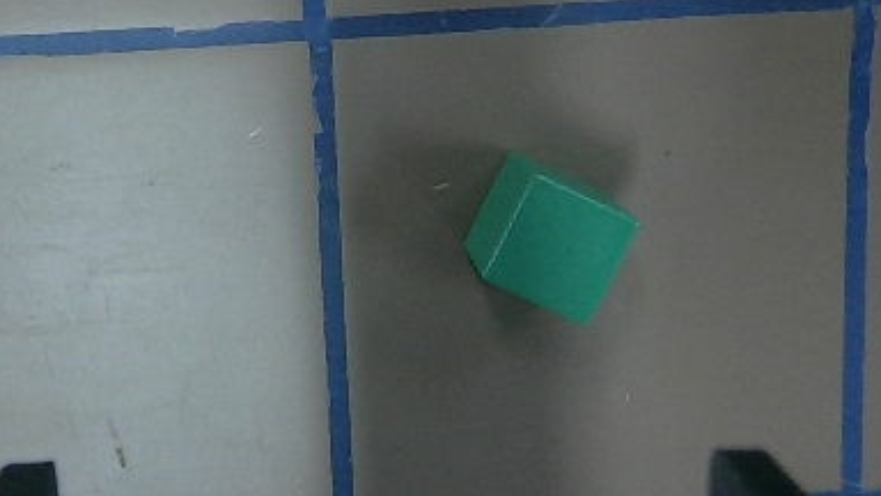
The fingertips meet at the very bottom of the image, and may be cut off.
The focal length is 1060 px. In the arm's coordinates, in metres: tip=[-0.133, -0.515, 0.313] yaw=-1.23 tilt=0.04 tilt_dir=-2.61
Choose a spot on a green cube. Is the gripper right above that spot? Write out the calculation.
Green cube: pixel (549, 242)
Going straight down, the gripper lands at: (316, 126)
Offset right in the picture ≈ 0.093 m
Offset up in the picture ≈ -0.040 m
Picture right, in the arm's axes = (cos(yaw), sin(yaw)) = (cos(-1.23), sin(-1.23)) = (0.334, -0.942)
Picture up, in the arm's axes = (-sin(yaw), cos(yaw)) = (0.942, 0.334)
Move = offset right × picture right + offset up × picture up = 0.093 × (0.334, -0.942) + (-0.040) × (0.942, 0.334) = (-0.007, -0.101) m
Target = tip + move = (-0.133, -0.515) + (-0.007, -0.101) = (-0.140, -0.616) m
Length of the move = √((-0.007)² + (-0.101)²) = 0.101 m
Lined up (within 0.02 m)? 0.101 ≥ 0.02, so no
